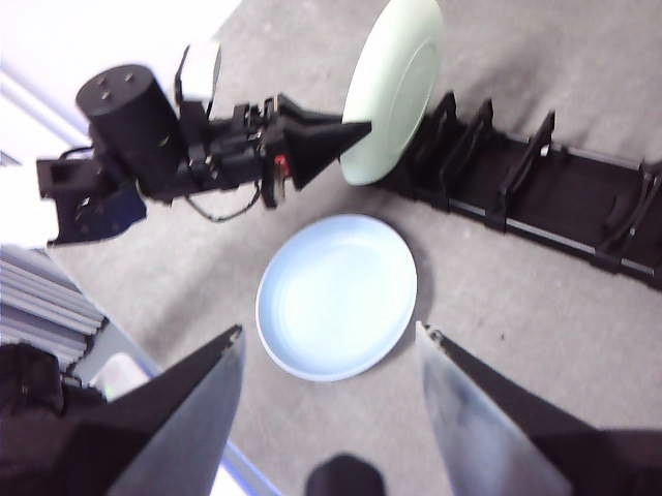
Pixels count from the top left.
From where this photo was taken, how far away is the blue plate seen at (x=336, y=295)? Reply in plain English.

The blue plate seen at (x=336, y=295) has a depth from the camera of 0.553 m.

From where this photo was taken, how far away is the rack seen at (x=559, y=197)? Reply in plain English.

The rack seen at (x=559, y=197) has a depth from the camera of 0.494 m.

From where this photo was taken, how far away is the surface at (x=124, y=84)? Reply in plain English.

The surface at (x=124, y=84) has a depth from the camera of 0.349 m.

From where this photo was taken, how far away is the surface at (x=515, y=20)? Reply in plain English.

The surface at (x=515, y=20) has a depth from the camera of 0.637 m.

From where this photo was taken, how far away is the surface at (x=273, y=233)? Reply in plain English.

The surface at (x=273, y=233) has a depth from the camera of 0.638 m.

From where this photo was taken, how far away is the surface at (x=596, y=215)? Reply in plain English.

The surface at (x=596, y=215) has a depth from the camera of 0.470 m.

